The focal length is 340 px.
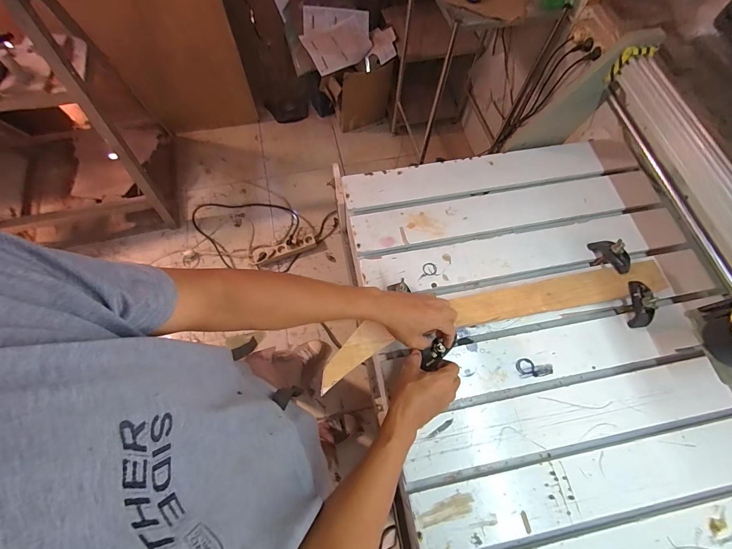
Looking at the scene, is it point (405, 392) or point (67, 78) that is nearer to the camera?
point (405, 392)

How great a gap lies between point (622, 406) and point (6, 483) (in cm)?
75.4

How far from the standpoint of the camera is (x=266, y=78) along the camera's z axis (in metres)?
1.672

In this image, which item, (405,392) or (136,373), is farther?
(405,392)

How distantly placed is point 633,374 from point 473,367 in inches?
11.42

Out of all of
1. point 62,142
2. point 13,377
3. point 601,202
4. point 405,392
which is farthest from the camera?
point 62,142

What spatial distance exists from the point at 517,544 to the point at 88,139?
6.775 feet

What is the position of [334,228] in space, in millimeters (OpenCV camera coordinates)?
(-152, -219, 1602)

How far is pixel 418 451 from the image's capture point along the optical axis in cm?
54.8

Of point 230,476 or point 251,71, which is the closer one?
point 230,476

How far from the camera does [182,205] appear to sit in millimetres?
1611

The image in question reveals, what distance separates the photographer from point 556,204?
0.736 metres

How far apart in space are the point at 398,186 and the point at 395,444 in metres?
0.522

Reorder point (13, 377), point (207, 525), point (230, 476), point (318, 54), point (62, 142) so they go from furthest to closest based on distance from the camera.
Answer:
point (62, 142) > point (318, 54) > point (230, 476) > point (207, 525) > point (13, 377)

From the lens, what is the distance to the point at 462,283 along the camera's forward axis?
2.192 ft

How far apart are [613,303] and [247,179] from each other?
5.175 feet

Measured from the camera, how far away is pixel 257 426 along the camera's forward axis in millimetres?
384

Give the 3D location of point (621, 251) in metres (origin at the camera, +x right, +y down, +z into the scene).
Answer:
(0.487, -0.044, 0.640)

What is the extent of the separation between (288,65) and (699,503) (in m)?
1.982

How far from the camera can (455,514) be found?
0.516 meters

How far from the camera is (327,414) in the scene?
1.282 metres

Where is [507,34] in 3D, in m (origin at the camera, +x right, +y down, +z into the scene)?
(0.543, -0.924, 1.292)

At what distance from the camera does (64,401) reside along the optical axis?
0.185 meters
